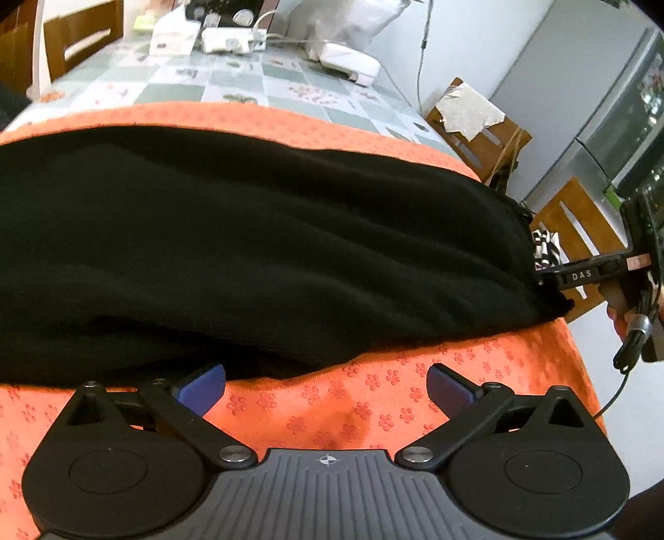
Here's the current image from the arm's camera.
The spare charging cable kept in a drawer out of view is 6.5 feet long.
[request] Estimate the distance between the camera and the point at (217, 285). (in centimeters)
[reply] 16.7 cm.
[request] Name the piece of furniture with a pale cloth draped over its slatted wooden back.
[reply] It is a wooden chair.
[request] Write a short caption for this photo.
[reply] Gripper above black fabric on a table
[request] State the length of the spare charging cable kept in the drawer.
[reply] 6.5 feet
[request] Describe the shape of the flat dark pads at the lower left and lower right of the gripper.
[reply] They are rounded, with a circular outline marked on each one.
[request] If I'm looking through this camera, how far away is the point at (420, 77) (centimeters)?
[reply] 101.0 cm.
[request] depth of the point at (384, 160)
(in centimeters)
[reply] 29.1 cm.
